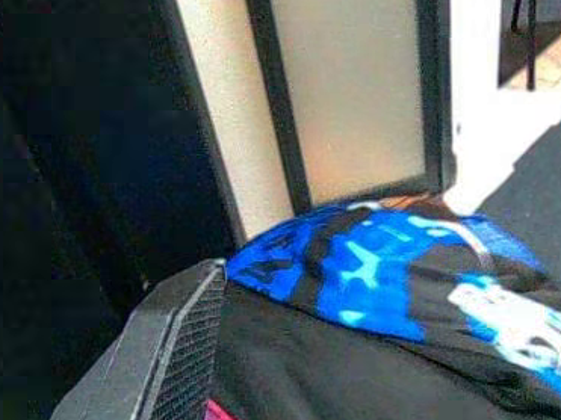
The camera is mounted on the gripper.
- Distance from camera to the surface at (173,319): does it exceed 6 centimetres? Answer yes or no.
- yes
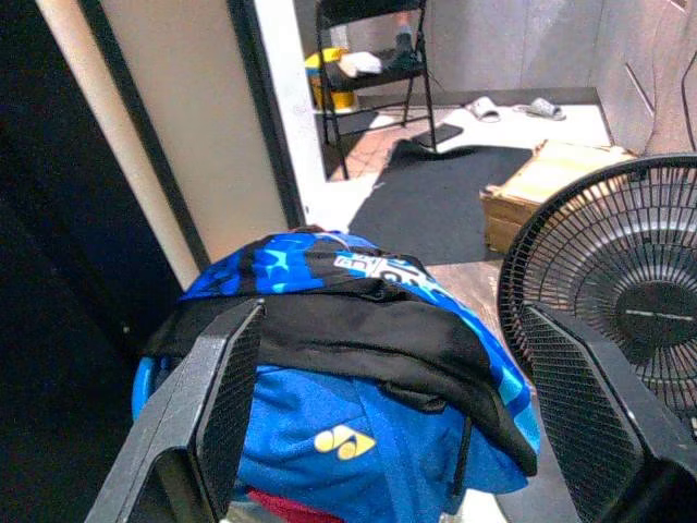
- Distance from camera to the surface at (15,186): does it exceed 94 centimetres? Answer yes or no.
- no
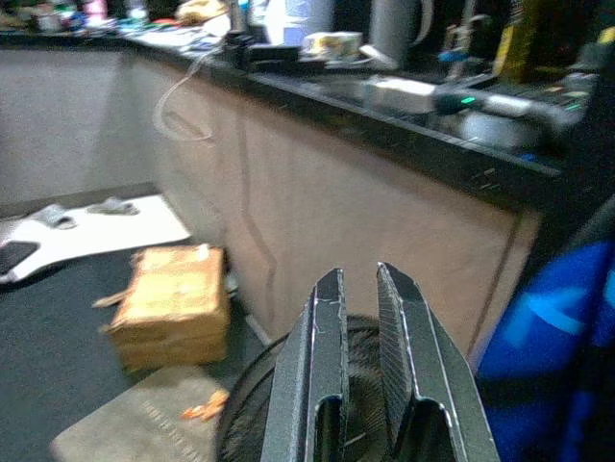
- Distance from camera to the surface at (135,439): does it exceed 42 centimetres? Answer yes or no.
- yes
